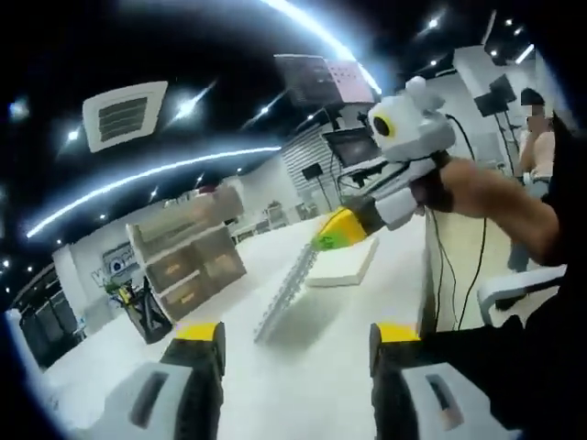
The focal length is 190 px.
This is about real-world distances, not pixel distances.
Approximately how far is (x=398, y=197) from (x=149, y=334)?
464 mm

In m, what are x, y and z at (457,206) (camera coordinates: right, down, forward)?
(0.146, -0.024, 0.131)

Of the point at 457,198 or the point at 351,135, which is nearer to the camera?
the point at 457,198

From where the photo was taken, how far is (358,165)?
2.797 ft

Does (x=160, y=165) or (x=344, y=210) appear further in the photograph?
(x=160, y=165)

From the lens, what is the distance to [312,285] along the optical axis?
27.5 centimetres

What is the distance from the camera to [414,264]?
0.689 ft

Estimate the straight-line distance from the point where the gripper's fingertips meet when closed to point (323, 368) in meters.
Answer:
0.064

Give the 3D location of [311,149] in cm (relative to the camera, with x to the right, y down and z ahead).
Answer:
(37.2, -222.0, 484.0)

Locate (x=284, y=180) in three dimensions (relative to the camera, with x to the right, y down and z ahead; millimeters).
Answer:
(-366, -1518, 5430)

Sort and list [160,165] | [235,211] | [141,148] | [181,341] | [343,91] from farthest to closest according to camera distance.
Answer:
1. [160,165]
2. [141,148]
3. [343,91]
4. [235,211]
5. [181,341]

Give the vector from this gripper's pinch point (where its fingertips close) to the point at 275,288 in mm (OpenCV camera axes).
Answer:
(-36, 48, 207)

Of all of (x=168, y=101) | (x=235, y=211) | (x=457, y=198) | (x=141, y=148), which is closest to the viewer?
(x=457, y=198)

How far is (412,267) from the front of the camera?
206mm

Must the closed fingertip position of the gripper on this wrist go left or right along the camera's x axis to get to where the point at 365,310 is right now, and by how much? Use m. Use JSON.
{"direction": "right", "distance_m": 0.072}

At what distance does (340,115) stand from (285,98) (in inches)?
73.50

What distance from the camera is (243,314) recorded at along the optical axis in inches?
10.84

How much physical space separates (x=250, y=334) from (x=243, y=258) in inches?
21.40

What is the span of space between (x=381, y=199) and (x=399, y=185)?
0.062ft

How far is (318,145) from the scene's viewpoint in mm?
4726

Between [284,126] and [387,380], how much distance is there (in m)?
4.970

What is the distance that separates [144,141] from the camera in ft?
6.813

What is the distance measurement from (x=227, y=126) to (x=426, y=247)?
12.793 feet

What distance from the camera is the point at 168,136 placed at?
238.0cm

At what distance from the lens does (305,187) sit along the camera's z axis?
5237 millimetres

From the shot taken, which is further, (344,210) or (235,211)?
(235,211)

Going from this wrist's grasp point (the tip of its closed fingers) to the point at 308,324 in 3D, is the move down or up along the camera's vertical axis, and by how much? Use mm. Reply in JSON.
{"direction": "down", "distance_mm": 50}
